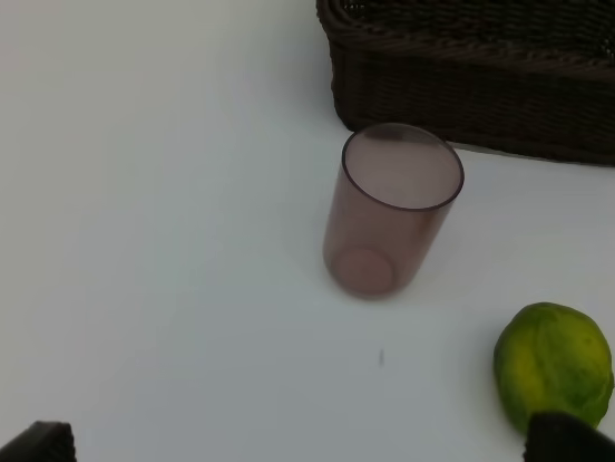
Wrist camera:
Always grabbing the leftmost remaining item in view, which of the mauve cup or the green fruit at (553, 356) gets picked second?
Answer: the green fruit
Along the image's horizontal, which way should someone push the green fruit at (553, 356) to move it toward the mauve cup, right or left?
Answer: left
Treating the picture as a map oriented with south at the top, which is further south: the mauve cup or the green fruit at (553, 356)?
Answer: the mauve cup
